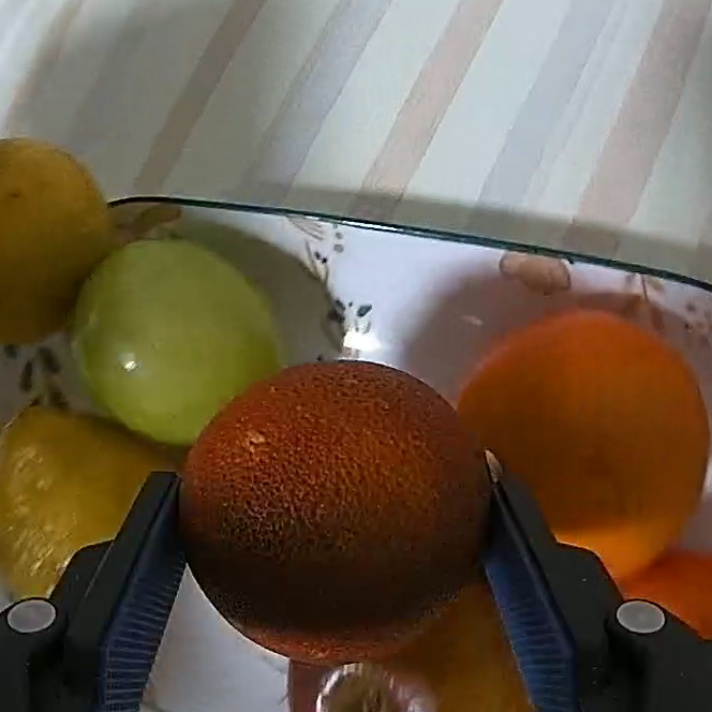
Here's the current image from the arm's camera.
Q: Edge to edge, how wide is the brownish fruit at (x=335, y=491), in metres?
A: 0.050 m
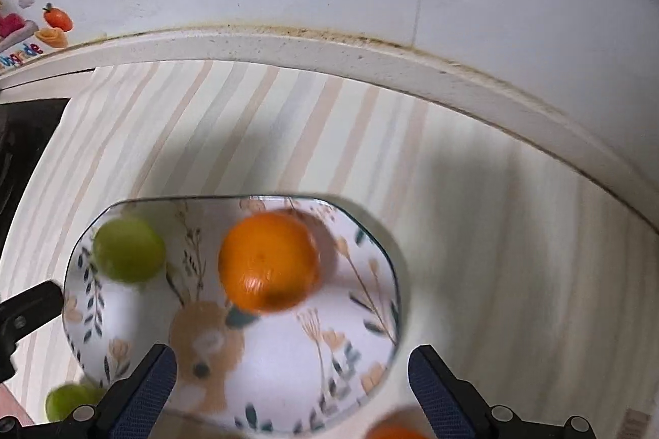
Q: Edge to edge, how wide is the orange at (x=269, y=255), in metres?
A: 0.058 m
